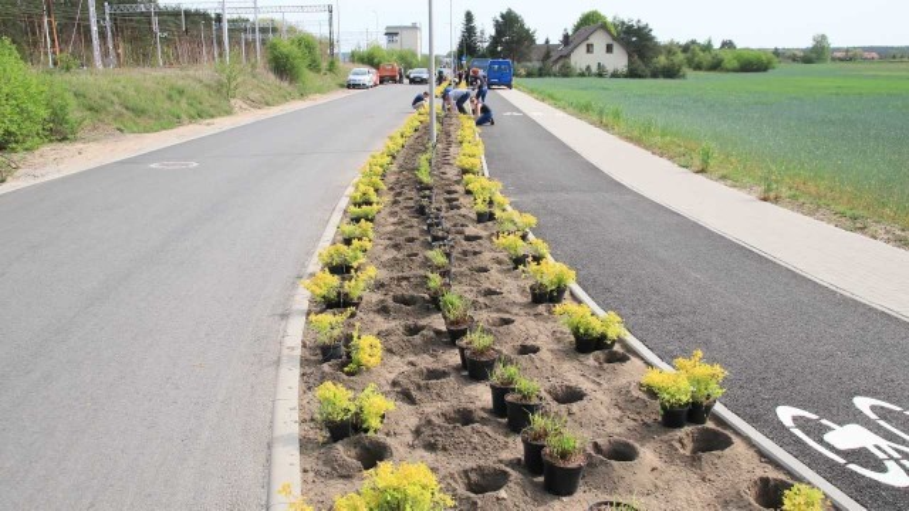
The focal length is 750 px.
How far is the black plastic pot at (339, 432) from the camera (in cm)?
447.3
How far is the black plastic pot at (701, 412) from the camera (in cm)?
468.8
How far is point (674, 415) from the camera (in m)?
4.609
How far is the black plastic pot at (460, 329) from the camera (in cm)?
591.0
